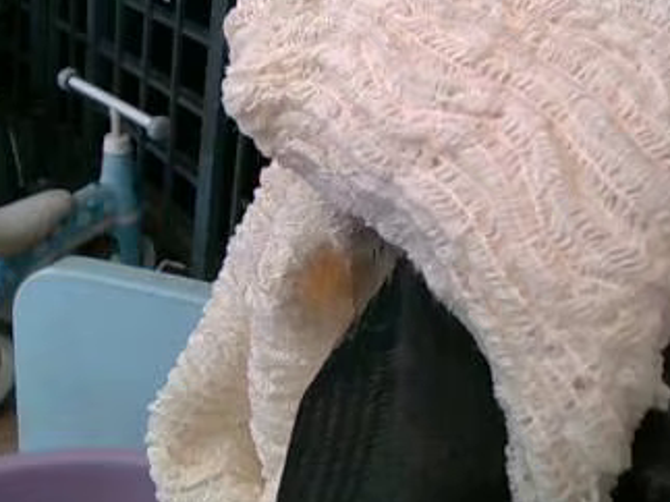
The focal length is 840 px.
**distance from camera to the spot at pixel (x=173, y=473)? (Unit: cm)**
12.2 centimetres.

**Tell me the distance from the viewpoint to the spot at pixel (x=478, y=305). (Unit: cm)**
6.1 centimetres.

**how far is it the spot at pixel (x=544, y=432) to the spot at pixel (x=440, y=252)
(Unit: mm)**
15 millimetres.

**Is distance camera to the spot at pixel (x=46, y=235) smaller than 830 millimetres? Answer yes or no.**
No.

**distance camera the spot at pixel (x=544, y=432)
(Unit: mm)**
58 millimetres.

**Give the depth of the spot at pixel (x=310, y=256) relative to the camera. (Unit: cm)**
8.4 centimetres.

